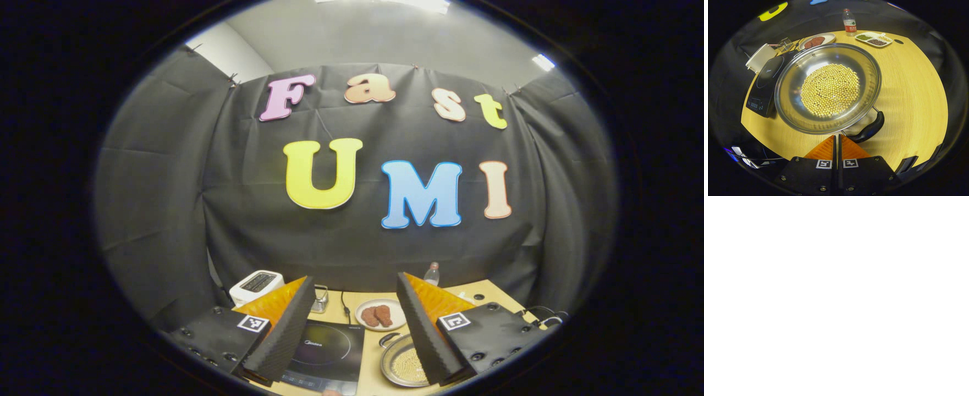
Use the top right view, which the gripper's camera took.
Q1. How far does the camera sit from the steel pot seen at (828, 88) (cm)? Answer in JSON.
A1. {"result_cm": 22.5}

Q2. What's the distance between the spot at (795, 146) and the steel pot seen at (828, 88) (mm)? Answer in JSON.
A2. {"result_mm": 226}

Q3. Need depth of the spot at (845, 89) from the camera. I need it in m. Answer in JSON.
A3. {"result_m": 0.213}

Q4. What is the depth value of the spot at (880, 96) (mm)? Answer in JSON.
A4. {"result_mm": 218}

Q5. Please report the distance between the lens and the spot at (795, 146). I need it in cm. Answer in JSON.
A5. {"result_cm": 20.9}

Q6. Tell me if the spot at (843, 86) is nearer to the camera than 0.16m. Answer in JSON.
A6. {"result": false}

